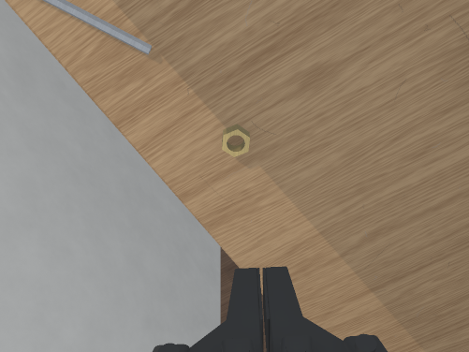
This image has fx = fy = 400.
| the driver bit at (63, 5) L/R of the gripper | left |
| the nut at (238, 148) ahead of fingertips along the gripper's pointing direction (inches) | 5 |
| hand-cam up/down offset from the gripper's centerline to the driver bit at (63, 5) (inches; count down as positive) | -2 |
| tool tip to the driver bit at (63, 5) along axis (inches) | 5 |
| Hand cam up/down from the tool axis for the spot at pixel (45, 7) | up |
